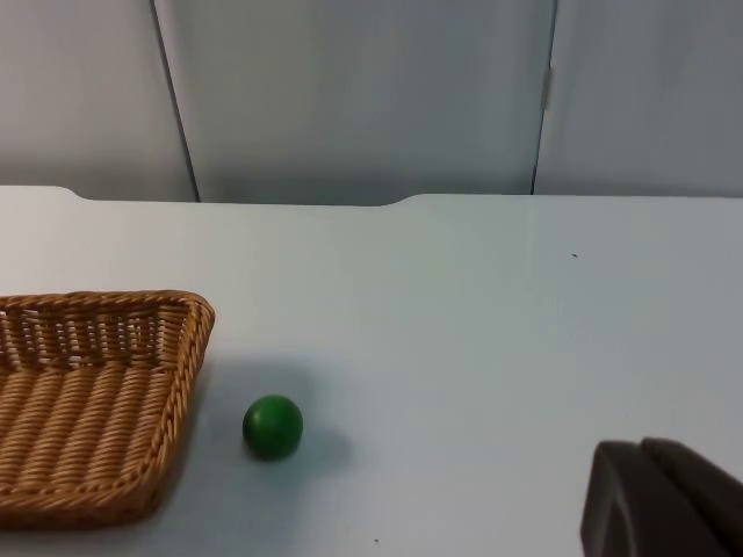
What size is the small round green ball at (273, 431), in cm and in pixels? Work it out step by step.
True span ≈ 4.8 cm
Edges: (273, 395), (273, 462)
Apparent span = 462 − 395 = 67 px
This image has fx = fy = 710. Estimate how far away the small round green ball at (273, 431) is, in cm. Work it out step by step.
Depth = focal length × true span ÷ apparent span = 710 × 4.8 ÷ 67 = 50.9 cm
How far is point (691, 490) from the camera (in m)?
0.100
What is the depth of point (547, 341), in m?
0.603
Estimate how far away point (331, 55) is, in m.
0.749
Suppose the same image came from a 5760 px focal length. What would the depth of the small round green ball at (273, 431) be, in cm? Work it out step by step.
Depth = focal length × true span ÷ apparent span = 5760 × 4.8 ÷ 67 = 412.7 cm
